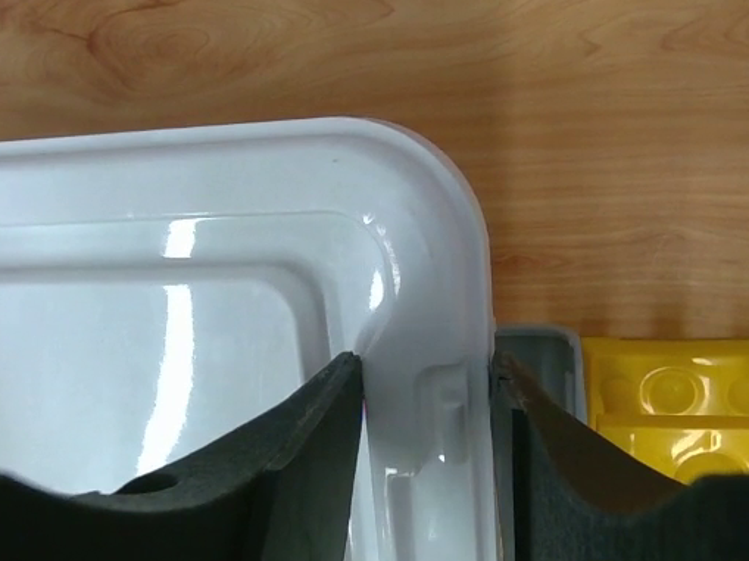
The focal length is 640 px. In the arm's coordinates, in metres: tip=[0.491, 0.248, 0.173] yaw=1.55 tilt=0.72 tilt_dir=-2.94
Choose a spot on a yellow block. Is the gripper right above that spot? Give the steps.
Yellow block: pixel (707, 405)
Going straight down, the gripper lands at: (426, 368)
Error right in the image ≈ 0.092 m
Error up in the image ≈ -0.052 m
Image right, in the arm's axes = (cos(yaw), sin(yaw)) = (cos(1.55), sin(1.55)) = (0.021, 1.000)
Image up, in the arm's axes = (-sin(yaw), cos(yaw)) = (-1.000, 0.021)
Move = error right * image right + error up * image up = 0.092 * (0.021, 1.000) + (-0.052) * (-1.000, 0.021) = (0.054, 0.091) m
Target = tip + move = (0.491, 0.248) + (0.054, 0.091) = (0.545, 0.339) m
Distance to move = sqrt(0.054^2 + 0.091^2) = 0.106 m
Lined up (within 0.02 m)? 0.106 >= 0.02, so no
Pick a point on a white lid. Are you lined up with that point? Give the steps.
White lid: pixel (100, 287)
Going straight down, the gripper lands at: (426, 368)
Error right in the image ≈ -0.082 m
Error up in the image ≈ 0.016 m
Image right, in the arm's axes = (cos(yaw), sin(yaw)) = (cos(1.55), sin(1.55)) = (0.021, 1.000)
Image up, in the arm's axes = (-sin(yaw), cos(yaw)) = (-1.000, 0.021)
Move = error right * image right + error up * image up = -0.082 * (0.021, 1.000) + 0.016 * (-1.000, 0.021) = (-0.018, -0.082) m
Target = tip + move = (0.491, 0.248) + (-0.018, -0.082) = (0.473, 0.166) m
Distance to move = sqrt((-0.018)^2 + (-0.082)^2) = 0.084 m
Lined up (within 0.02 m)? 0.084 >= 0.02, so no
